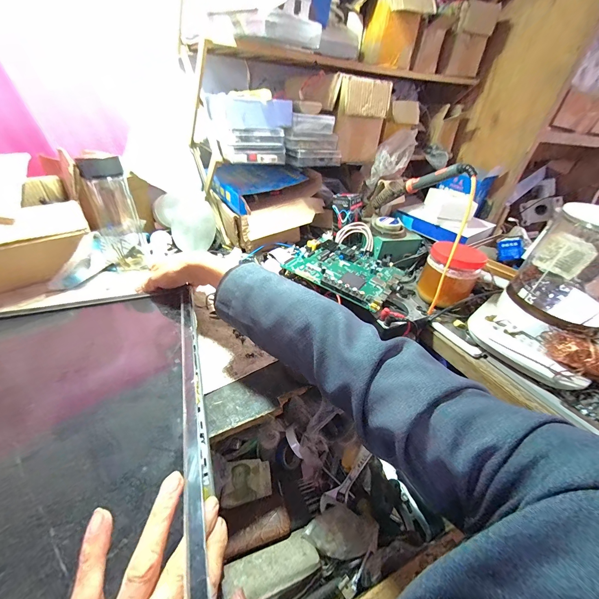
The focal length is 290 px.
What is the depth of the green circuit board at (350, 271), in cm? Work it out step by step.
Opposite edges: (299, 248), (391, 292)
Real size ~ 19.6 cm
Apparent size = sqrt((391 - 299)**2 + (292 - 248)**2) = 102 px
Depth = focal length * real size / apparent size = 290 * 19.6 / 102 = 55.7 cm
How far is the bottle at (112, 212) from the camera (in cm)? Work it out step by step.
Opposite edges: (97, 157), (134, 269)
Real size ~ 22.6 cm
Apparent size = sqrt((134 - 97)**2 + (269 - 157)**2) = 118 px
Depth = focal length * real size / apparent size = 290 * 22.6 / 118 = 55.5 cm
